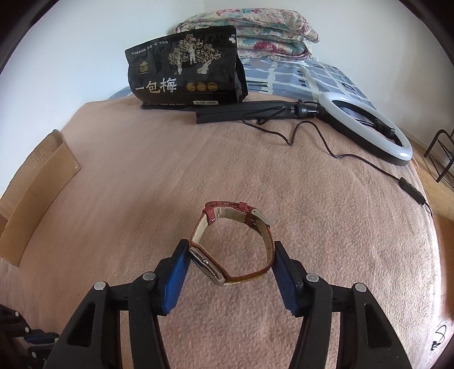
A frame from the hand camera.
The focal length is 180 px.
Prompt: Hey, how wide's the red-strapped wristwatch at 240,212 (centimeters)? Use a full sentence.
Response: Width-wise, the red-strapped wristwatch at 240,212 comes in at 5.5 cm.

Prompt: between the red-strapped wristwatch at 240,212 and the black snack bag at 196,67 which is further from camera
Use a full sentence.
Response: Between the red-strapped wristwatch at 240,212 and the black snack bag at 196,67, the one lying at greater depth is the black snack bag.

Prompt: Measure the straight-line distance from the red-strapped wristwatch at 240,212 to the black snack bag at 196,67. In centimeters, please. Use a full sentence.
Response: The distance from the red-strapped wristwatch at 240,212 to the black snack bag at 196,67 is 24.9 cm.

